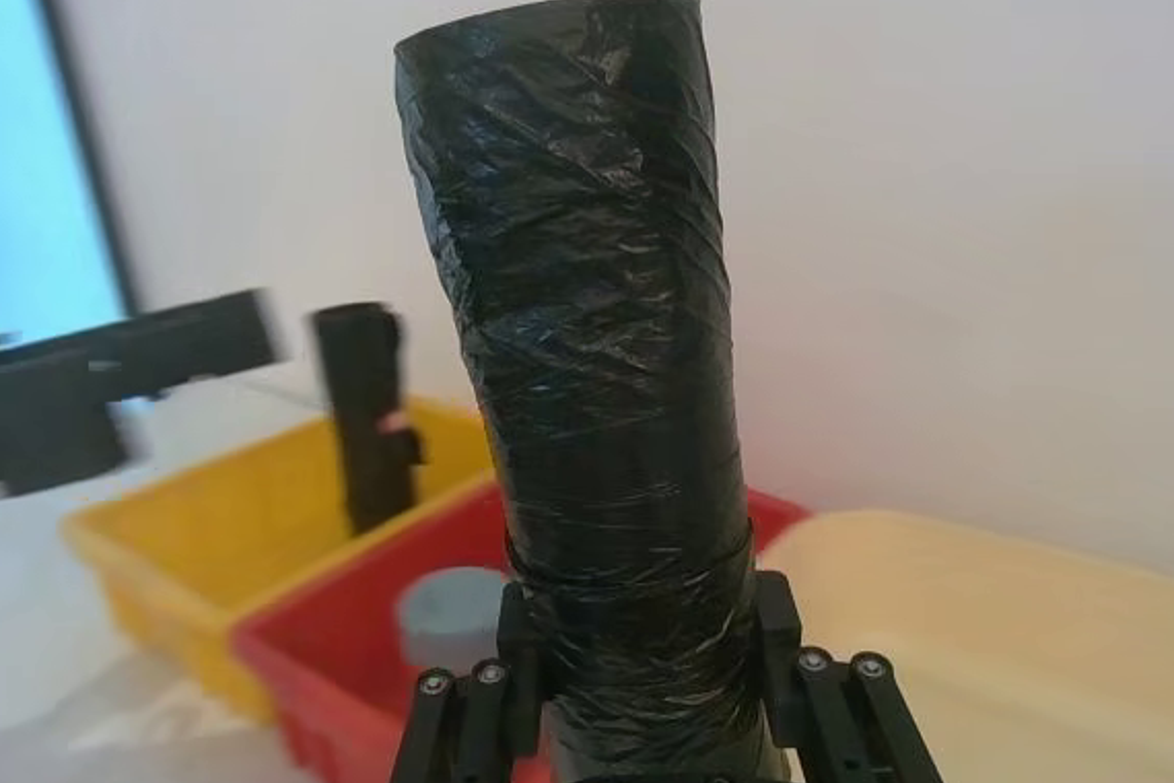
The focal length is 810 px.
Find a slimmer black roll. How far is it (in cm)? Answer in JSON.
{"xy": [559, 116], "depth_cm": 11.1}
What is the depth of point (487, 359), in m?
0.132
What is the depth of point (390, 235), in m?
0.625
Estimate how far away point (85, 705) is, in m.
0.410
